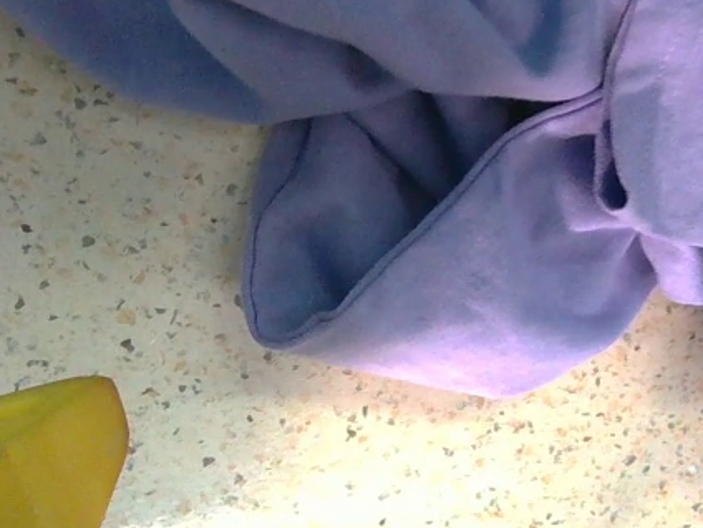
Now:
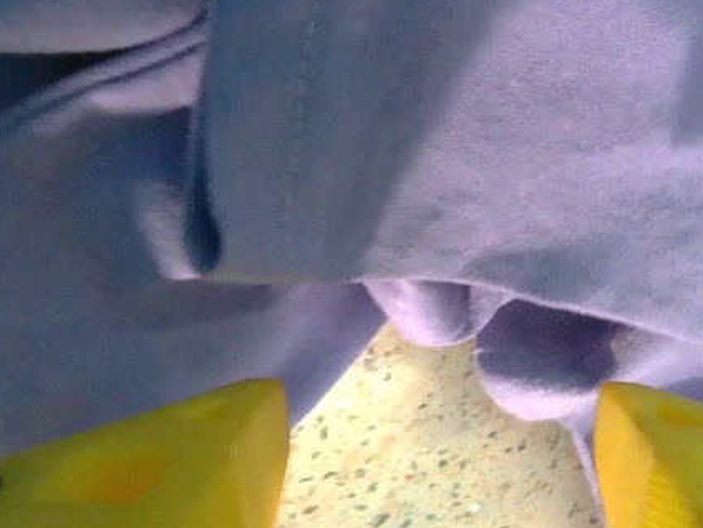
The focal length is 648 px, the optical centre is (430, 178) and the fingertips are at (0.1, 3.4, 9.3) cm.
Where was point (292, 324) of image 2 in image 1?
[608, 280]
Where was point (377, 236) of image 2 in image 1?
[679, 213]
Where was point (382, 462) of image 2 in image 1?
[632, 414]
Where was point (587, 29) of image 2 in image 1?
out of view
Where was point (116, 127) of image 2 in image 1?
[554, 142]
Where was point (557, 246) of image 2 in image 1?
out of view
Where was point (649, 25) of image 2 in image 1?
out of view
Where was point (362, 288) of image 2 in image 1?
[647, 260]
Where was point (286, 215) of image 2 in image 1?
[643, 191]
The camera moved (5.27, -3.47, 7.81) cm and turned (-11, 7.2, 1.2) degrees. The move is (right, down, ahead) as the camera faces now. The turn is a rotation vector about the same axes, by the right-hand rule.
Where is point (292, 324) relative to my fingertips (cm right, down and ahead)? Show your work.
Match in image 1: (608, 280)
Lens distortion: small
Without the rotation = (608, 280) rotated by (11, -7.2, -1.2) degrees = (522, 151)
Shift in x = 522 - 292 = 230 px
Pixels from centre = 522 - 430 = 92 px
Depth = (focal length * move right - pixels from centre * move ahead) / shift = (648 * 5.27 - 92 * 7.81) / 230 = (3414.96 - 718.52) / 230 = 2696.44 / 230 = 11.7 cm
Right of the camera = (x - centre x) * depth / focal length = (292 - 430) * 11.7 / 648 = -2.5 cm
Down from the camera = (y - centre y) * depth / focal length = (324 - 178) * 11.7 / 648 = 2.6 cm
From the fingertips = (right, down, depth) - fingertips = (-2.5, 2.6, 11.7) - (0.1, 3.4, 9.3) = (-2.6, -0.8, 2.4) cm
If I closed now, would that point be between the fingertips? no
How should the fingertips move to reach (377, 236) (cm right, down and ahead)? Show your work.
Match in image 1: (679, 213)
Lens distortion: small
Without the rotation = (679, 213) rotated by (11, -7.2, -1.2) degrees = (590, 85)
Shift in x = 590 - 377 = 213 px
Pixels from centre = 590 - 430 = 160 px
Depth = (focal length * move right - pixels from centre * move ahead) / shift = (648 * 5.27 - 160 * 7.81) / 213 = (3414.96 - 1249.6) / 213 = 2165.36 / 213 = 10.2 cm
Right of the camera = (x - centre x) * depth / focal length = (377 - 430) * 10.2 / 648 = -0.8 cm
Down from the camera = (y - centre y) * depth / focal length = (236 - 178) * 10.2 / 648 = 0.9 cm
From the fingertips = (right, down, depth) - fingertips = (-0.8, 0.9, 10.2) - (0.1, 3.4, 9.3) = (-0.9, -2.5, 0.9) cm
If I closed now, would that point be between the fingertips? no
